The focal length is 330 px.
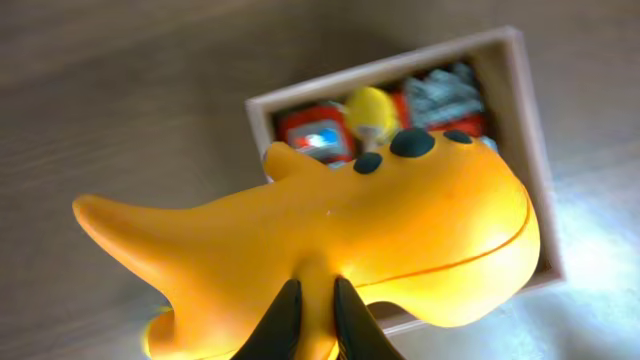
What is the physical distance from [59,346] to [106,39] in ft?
1.06

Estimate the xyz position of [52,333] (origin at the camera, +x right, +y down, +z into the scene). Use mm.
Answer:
(-285, 162, 341)

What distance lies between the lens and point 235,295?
0.11 meters

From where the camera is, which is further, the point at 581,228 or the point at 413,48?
the point at 581,228

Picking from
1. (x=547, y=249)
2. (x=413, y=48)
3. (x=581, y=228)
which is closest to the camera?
(x=547, y=249)

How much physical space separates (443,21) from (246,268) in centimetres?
31.1

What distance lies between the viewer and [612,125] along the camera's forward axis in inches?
12.82

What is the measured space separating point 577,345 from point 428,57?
35.6 centimetres

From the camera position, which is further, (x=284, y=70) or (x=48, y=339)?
(x=48, y=339)

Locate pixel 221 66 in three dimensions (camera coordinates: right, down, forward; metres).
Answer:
(-0.098, -0.112, 0.318)

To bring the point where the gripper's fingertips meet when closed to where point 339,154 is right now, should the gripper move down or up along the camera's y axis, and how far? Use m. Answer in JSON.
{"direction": "up", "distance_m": 0.054}

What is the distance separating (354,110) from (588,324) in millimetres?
344

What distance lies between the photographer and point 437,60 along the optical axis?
252 millimetres

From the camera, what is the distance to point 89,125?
1.056ft

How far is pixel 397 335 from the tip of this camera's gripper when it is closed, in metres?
0.30

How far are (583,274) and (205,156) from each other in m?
0.41

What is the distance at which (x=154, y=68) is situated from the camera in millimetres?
317

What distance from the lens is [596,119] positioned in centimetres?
32.5

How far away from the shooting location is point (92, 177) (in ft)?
1.07

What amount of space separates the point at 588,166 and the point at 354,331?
0.38 meters

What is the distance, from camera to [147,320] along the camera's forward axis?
34.1cm

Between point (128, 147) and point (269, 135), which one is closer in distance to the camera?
point (269, 135)

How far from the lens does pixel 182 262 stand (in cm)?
11.3

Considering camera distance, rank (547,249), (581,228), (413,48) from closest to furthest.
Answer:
(547,249), (413,48), (581,228)

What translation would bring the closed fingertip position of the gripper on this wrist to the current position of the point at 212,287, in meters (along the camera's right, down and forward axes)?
(-0.036, 0.003, 0.015)

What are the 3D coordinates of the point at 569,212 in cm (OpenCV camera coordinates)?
(25.9, 3.3, 33.5)

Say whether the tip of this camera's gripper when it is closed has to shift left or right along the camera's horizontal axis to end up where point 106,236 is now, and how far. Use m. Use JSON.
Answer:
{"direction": "left", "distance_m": 0.076}
